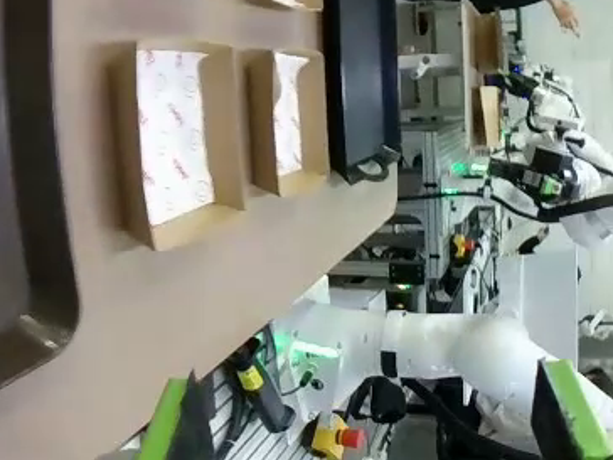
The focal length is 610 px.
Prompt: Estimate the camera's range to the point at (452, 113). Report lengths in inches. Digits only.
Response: 104.4

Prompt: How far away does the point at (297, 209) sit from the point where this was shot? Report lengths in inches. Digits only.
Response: 28.4

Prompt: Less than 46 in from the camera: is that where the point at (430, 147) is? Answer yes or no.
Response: no

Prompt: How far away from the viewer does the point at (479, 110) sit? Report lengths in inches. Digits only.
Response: 89.0

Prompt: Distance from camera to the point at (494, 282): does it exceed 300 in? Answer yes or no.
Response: no

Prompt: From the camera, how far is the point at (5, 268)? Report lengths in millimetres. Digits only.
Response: 322

